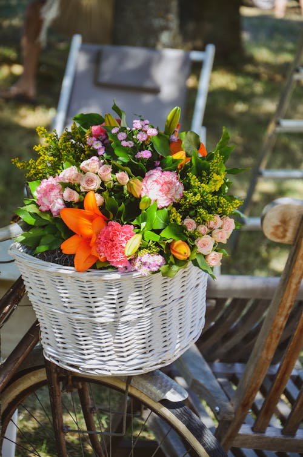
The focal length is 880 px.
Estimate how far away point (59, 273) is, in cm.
160.9
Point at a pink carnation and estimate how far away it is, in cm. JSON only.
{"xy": [114, 243], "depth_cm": 159.4}
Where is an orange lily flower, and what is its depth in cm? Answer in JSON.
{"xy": [83, 232], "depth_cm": 162.2}
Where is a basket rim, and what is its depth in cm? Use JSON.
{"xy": [71, 270], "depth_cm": 160.1}
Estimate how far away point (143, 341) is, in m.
1.71
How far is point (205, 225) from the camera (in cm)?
166.6
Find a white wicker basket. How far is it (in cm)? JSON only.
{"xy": [113, 315], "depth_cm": 165.7}
